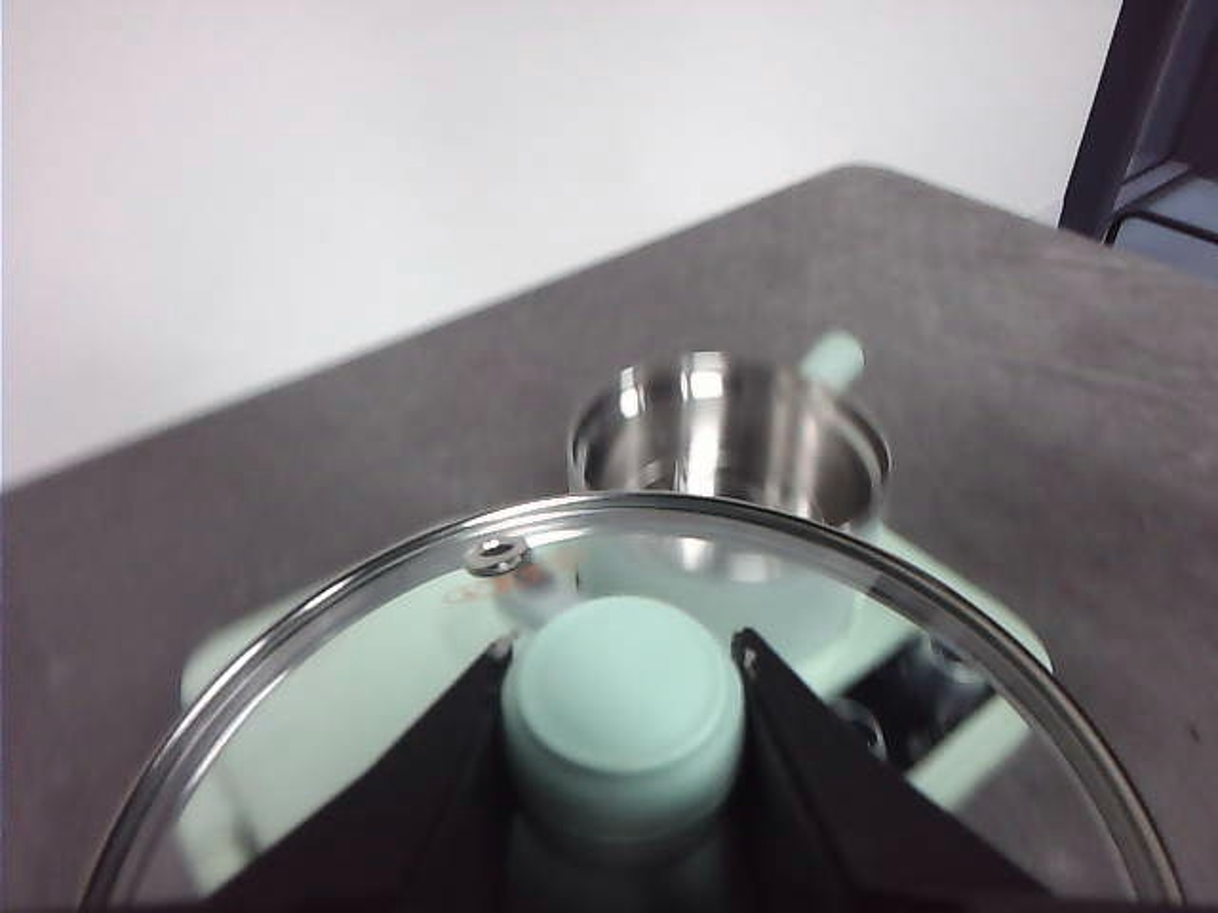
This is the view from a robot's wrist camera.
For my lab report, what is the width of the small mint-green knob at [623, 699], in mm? 27 millimeters.
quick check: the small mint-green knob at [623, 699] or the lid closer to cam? The small mint-green knob.
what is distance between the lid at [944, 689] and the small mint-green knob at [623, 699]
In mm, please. 353 millimeters.
